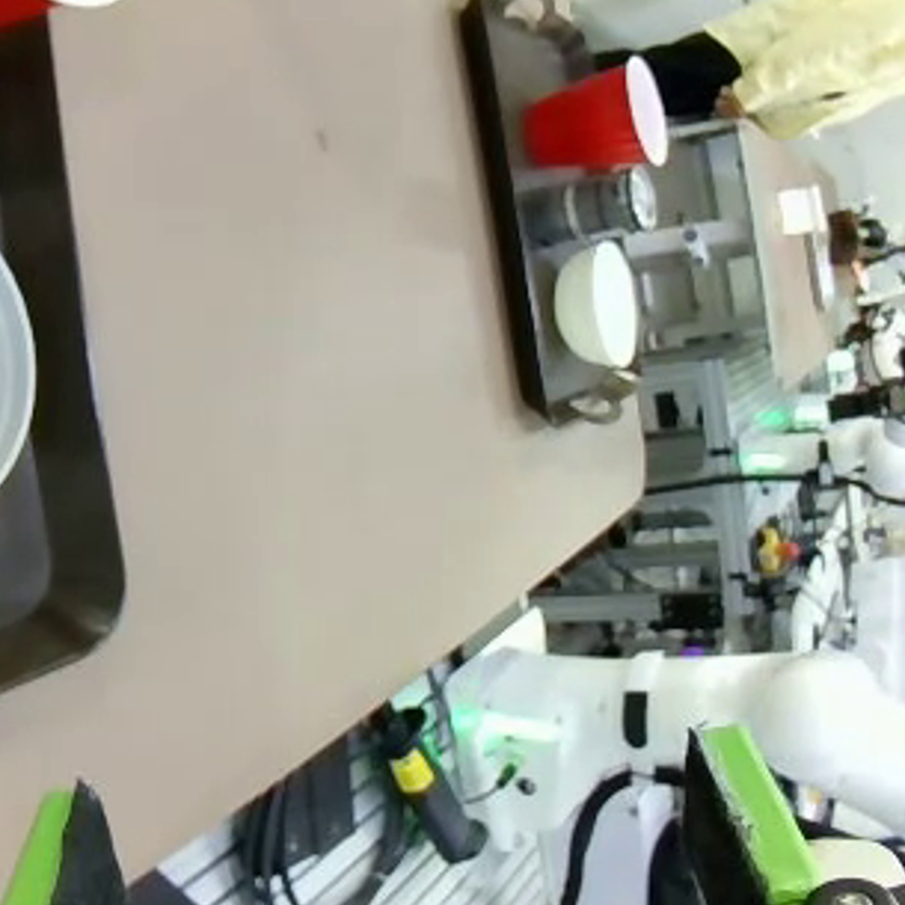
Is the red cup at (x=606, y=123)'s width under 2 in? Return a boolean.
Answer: false
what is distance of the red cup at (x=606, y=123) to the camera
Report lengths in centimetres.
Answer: 94.4
